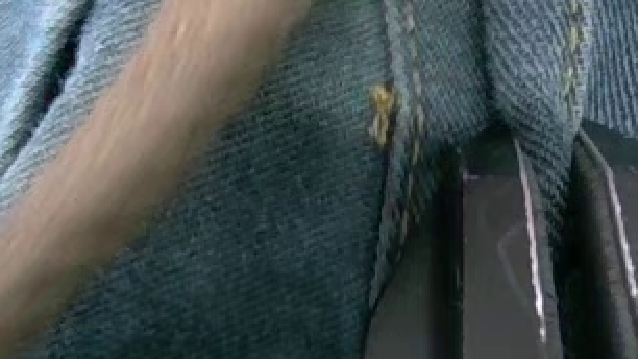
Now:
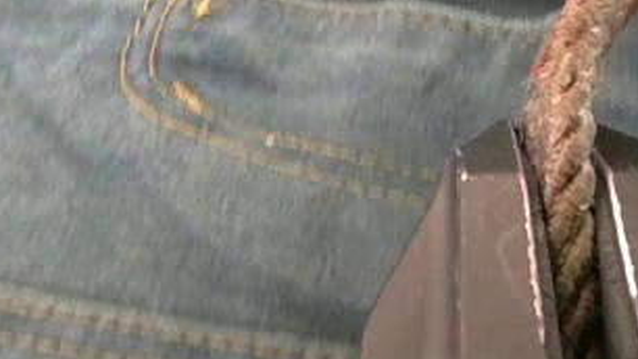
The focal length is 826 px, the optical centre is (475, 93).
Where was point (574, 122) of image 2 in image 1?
moved
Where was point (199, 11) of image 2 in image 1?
out of view
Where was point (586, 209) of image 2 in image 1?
moved
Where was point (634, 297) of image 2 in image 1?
on the gripper
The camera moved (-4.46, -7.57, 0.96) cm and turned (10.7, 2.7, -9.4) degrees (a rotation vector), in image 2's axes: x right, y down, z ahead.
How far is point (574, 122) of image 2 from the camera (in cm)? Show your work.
Same point in image 1: it moved, so can't triangulate
Estimated depth ~ 7.9 cm
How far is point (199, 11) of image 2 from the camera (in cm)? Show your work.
Same point in image 1: out of view, so can't triangulate
Estimated depth ~ 18.2 cm
